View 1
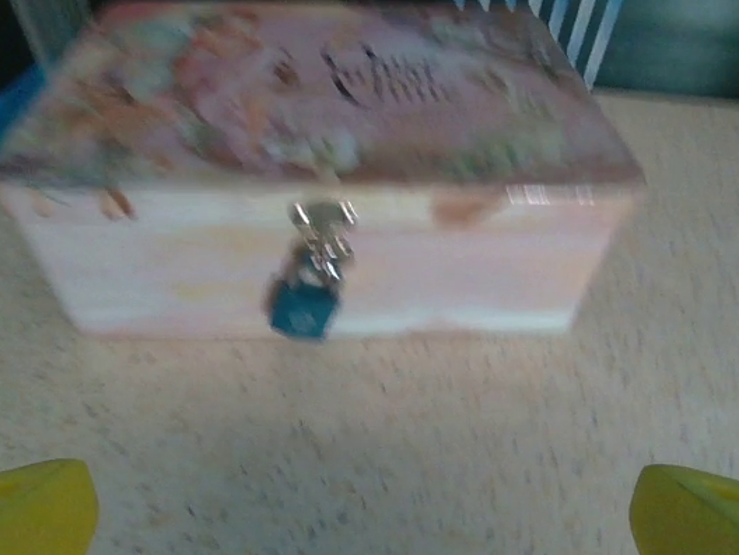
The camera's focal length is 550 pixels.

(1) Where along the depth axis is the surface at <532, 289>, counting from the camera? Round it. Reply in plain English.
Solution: Approximately 0.24m.
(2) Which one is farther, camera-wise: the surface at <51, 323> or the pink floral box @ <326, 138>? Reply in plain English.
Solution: My answer is the surface at <51, 323>.
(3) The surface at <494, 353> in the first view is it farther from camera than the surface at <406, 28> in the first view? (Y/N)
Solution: N
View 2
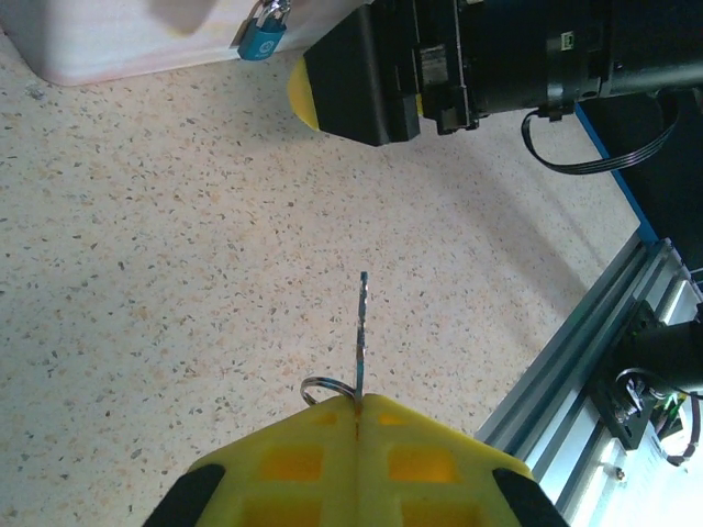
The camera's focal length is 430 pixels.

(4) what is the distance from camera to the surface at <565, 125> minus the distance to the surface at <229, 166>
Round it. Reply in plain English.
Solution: The surface at <565, 125> is 0.33m farther back.
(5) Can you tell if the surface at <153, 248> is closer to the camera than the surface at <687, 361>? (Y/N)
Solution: Y
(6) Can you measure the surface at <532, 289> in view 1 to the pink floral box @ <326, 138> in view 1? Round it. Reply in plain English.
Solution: Close to 0.11m.
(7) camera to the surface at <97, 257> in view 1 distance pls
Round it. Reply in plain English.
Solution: Roughly 0.21m from the viewpoint.
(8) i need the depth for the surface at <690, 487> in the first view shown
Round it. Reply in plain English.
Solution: Estimated at 0.08m.
